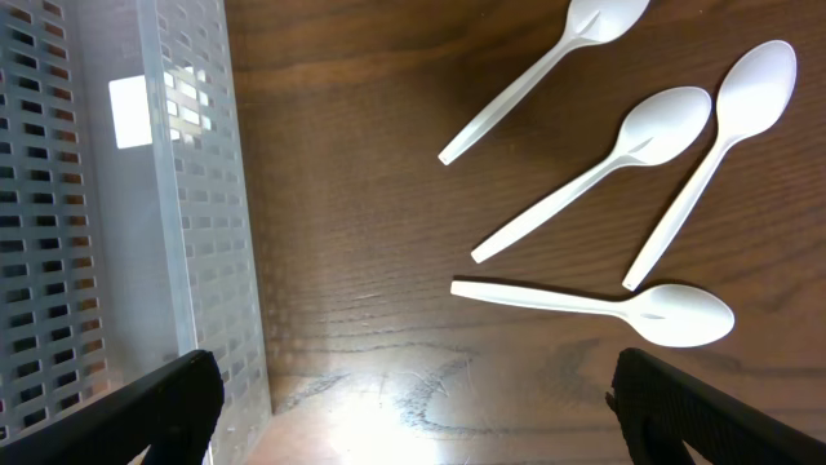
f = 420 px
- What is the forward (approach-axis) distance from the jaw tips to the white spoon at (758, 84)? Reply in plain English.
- Roughly 182mm.
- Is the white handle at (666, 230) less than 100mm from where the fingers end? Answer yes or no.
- No.
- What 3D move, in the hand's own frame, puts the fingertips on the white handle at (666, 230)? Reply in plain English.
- In gripper coordinates, the offset from the fingertips to the white handle at (666, 230) is 151mm right, 31mm down and 154mm forward.
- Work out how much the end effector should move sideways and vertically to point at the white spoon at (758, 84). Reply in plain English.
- Move 200mm right and 48mm up to align with the white spoon at (758, 84).
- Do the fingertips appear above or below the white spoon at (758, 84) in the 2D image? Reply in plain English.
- The fingertips appear below the white spoon at (758, 84) in the 2D image.
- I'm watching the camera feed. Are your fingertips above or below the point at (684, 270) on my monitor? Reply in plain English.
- In the image, the fingertips are below the point at (684, 270).
